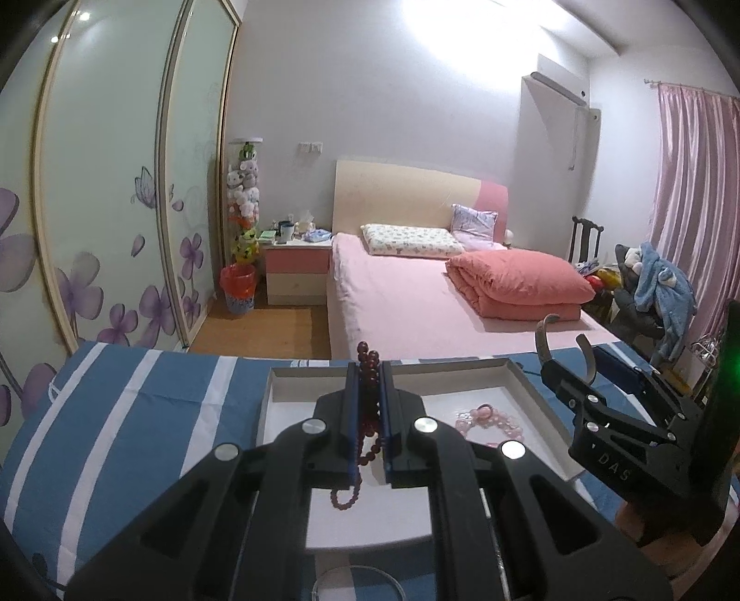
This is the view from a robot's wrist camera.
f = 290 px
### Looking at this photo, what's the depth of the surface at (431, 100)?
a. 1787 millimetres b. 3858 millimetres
a

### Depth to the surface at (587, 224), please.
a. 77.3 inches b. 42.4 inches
a

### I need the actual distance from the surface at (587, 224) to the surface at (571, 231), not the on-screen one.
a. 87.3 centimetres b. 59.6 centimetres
b

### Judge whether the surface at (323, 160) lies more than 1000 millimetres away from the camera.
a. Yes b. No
a

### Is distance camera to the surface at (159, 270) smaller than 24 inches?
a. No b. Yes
a

